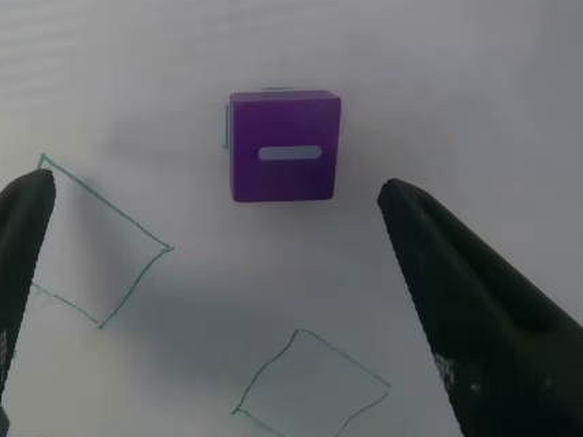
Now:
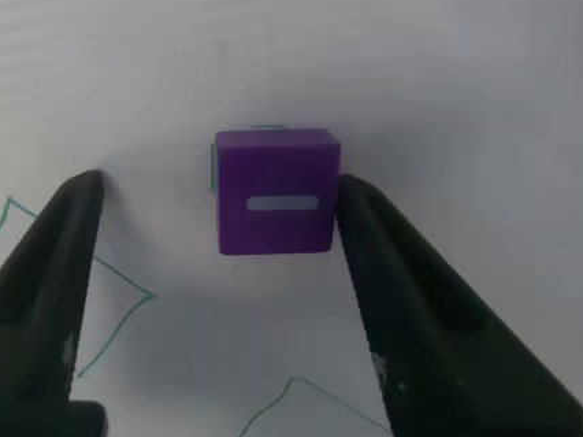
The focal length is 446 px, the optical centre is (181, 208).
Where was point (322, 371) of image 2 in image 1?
[325, 324]
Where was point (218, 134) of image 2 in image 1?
[232, 95]
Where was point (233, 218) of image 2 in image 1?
[245, 167]
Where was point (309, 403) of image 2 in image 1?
[314, 355]
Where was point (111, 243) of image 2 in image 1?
[133, 197]
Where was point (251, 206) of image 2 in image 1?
[262, 156]
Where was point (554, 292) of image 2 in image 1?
[539, 246]
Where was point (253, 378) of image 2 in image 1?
[262, 330]
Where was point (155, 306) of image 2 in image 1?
[172, 258]
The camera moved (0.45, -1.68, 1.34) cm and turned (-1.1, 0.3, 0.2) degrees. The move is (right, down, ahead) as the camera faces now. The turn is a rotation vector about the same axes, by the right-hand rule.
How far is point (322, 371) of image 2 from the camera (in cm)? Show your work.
Match in image 1: (325, 324)
Lens distortion: small
With the camera's turn undone = (325, 324) rotated by (1.1, -0.3, -0.2) degrees = (322, 314)
Parallax in y = 314 - 371 = -57 px
Pixels from centre = 314 - 208 = 106 px
Depth = (focal length * move down - pixels from centre * move ahead) / parallax = (446 * (-1.68) - 106 * 1.34) / (-57) = (-749.28 - 142.04) / (-57) = -891.32 / (-57) = 15.6 cm
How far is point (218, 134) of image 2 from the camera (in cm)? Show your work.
Match in image 1: (232, 95)
Lens distortion: small
With the camera's turn undone = (232, 95) rotated by (1.1, -0.3, -0.2) degrees = (229, 86)
Parallax in y = 86 - 134 = -48 px
Pixels from centre = 86 - 208 = -122 px
Depth = (focal length * move down - pixels from centre * move ahead) / parallax = (446 * (-1.68) - (-122) * 1.34) / (-48) = (-749.28 - (-163.48)) / (-48) = -585.8 / (-48) = 12.2 cm
